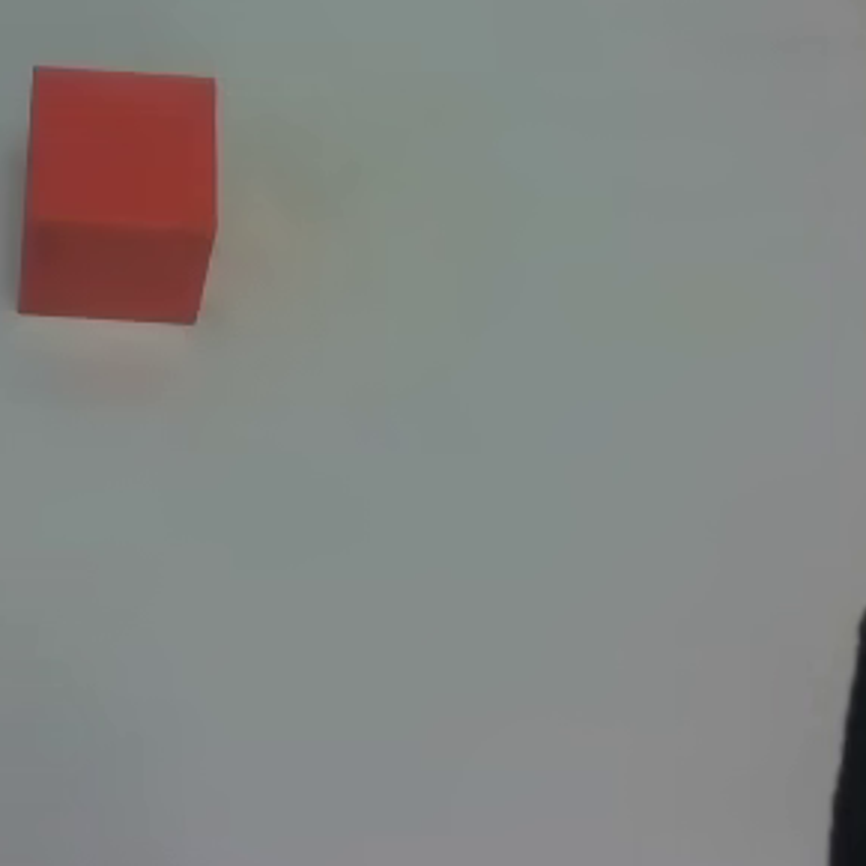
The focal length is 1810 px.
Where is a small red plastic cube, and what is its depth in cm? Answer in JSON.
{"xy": [120, 168], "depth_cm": 37.5}
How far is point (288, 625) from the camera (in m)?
0.37
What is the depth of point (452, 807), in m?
0.35
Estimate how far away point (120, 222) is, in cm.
36.9
